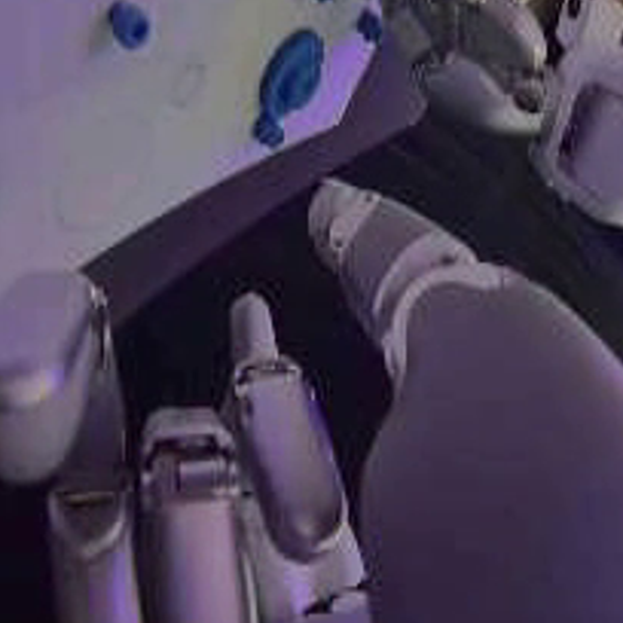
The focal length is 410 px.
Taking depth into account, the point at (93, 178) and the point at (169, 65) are 2.4 inches apart.
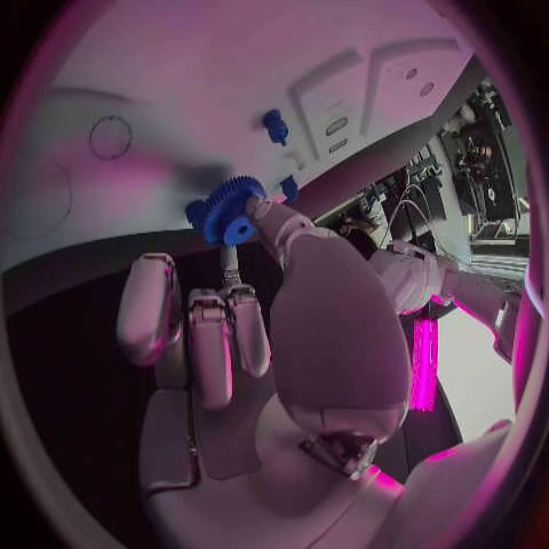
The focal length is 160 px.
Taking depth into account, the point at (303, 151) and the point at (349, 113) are 2.3 inches apart.
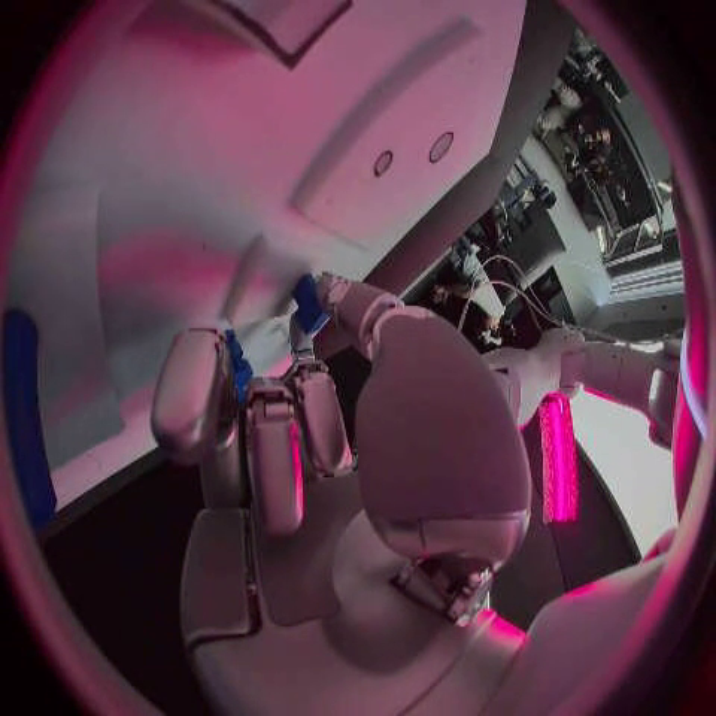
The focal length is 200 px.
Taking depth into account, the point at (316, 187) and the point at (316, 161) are 0.4 inches apart.
